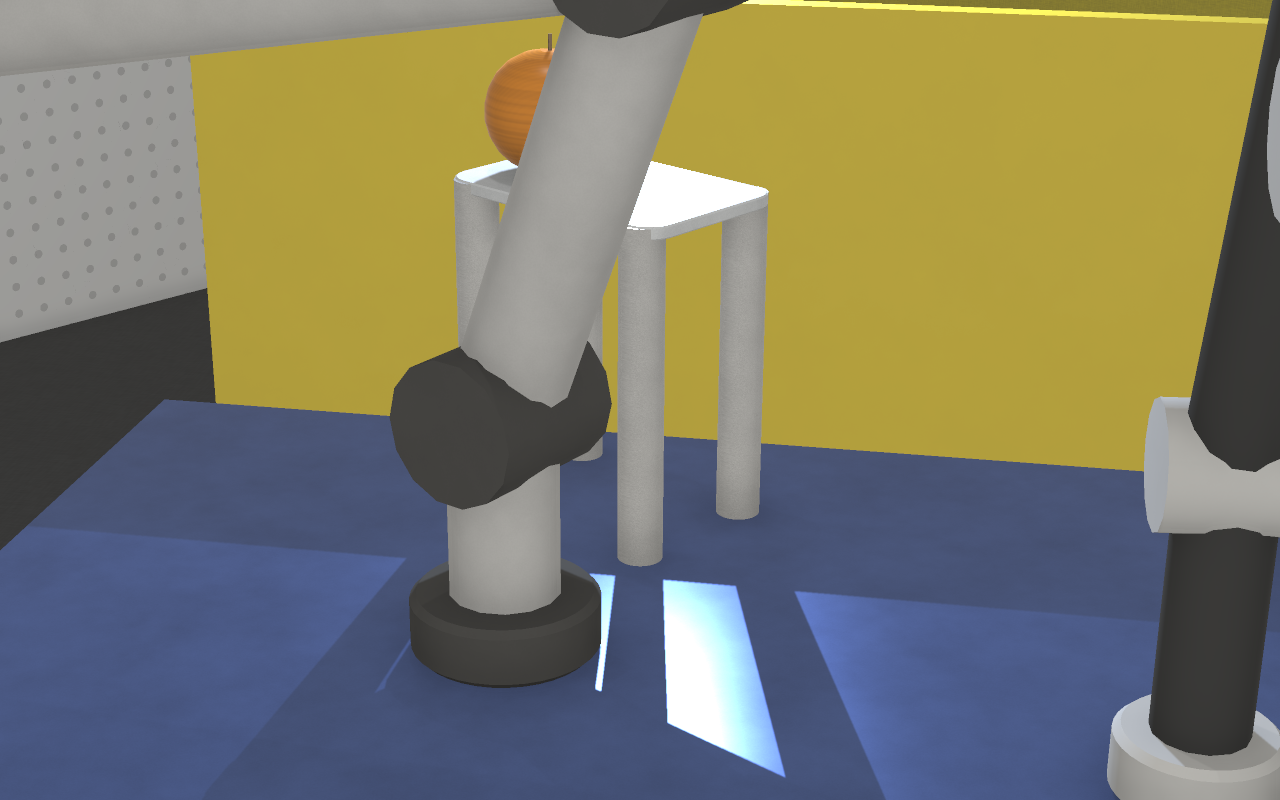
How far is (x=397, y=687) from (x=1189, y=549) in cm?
42.6

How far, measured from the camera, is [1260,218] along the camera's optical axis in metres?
0.84

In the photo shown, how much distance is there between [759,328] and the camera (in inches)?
50.22

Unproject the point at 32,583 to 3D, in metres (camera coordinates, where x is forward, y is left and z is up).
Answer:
(1.227, 0.363, -0.110)

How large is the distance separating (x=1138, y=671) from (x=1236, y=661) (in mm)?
169

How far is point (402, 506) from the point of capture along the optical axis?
133.4 centimetres

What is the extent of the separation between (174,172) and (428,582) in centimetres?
308.9

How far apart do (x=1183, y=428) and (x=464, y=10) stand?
0.39 metres

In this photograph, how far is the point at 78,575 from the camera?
1238mm

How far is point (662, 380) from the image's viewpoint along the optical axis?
3.997 feet

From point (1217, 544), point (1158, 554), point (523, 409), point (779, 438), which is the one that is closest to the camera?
point (1217, 544)

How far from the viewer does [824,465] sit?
4.597 ft

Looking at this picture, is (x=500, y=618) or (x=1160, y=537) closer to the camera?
(x=500, y=618)

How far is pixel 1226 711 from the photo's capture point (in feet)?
3.21

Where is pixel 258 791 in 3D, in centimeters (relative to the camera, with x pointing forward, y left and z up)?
(101.6, 18.8, -19.3)

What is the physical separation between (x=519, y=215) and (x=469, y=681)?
26.2 cm

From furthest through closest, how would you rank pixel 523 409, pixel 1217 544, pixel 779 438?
pixel 779 438 → pixel 523 409 → pixel 1217 544

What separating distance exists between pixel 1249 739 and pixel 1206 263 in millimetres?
545

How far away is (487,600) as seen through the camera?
111.6 centimetres

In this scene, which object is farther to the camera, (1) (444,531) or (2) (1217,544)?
(1) (444,531)

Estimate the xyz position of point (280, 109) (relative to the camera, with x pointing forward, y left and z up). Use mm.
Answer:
(1544, 270, 218)

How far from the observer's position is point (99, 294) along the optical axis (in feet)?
13.23

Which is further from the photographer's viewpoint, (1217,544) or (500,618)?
(500,618)
